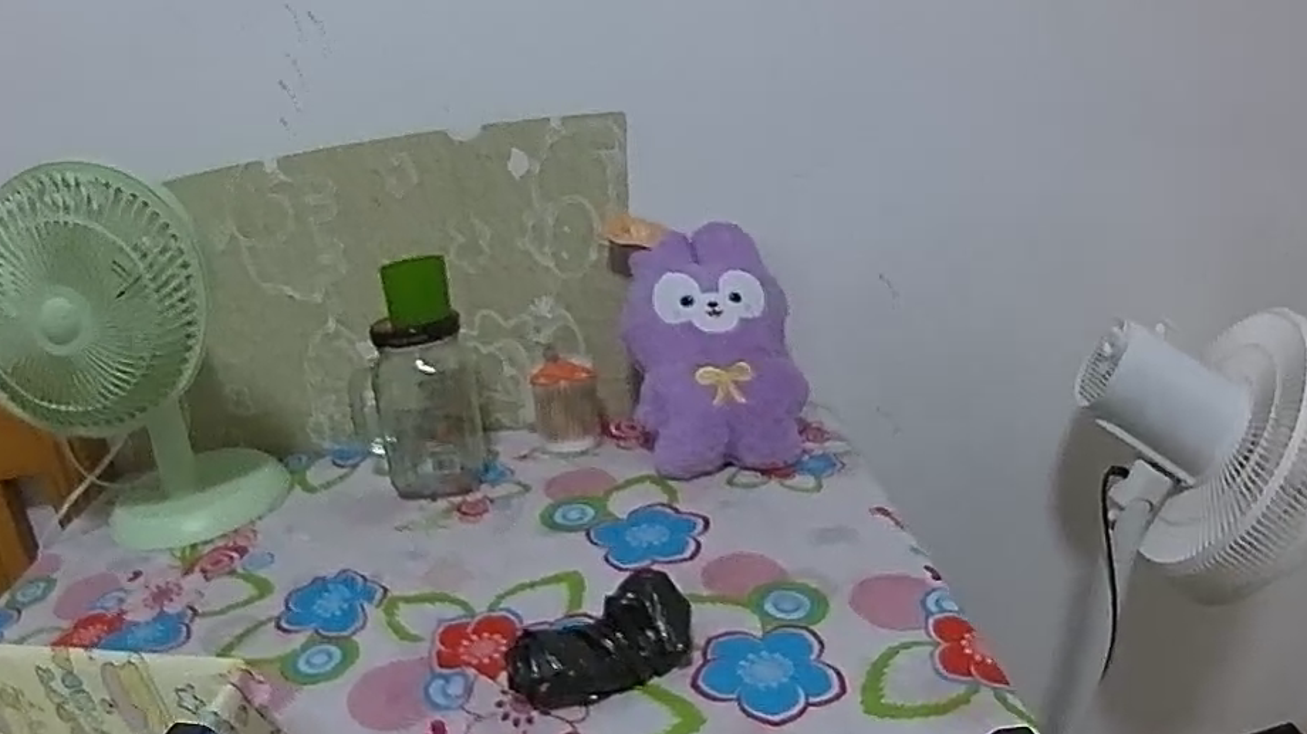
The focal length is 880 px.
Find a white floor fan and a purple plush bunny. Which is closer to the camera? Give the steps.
White floor fan: at (1242, 437), depth ≈ 60.2 cm
Purple plush bunny: at (705, 315), depth ≈ 66.9 cm
Compare the depths: 60.2 < 66.9
Closer: white floor fan
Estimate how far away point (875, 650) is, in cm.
44.9
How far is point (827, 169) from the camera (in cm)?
71.7
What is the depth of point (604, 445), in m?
0.746
